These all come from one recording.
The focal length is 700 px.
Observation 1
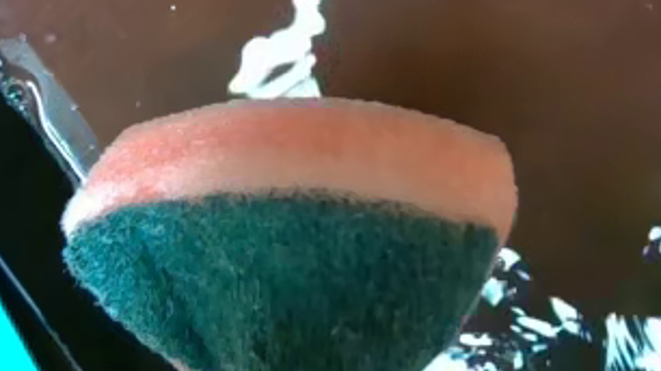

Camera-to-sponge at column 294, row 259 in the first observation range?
Estimated at 8.0 centimetres.

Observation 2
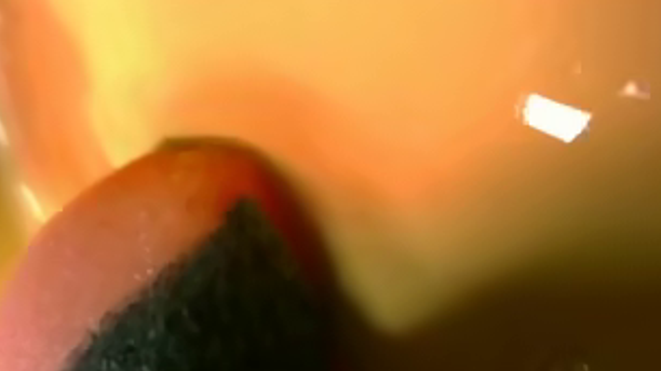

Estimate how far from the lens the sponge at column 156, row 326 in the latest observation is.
7.6 centimetres, roughly.

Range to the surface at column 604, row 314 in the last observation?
I'd say 6.5 centimetres.

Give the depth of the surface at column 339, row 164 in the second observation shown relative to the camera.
Looks like 7.6 centimetres.

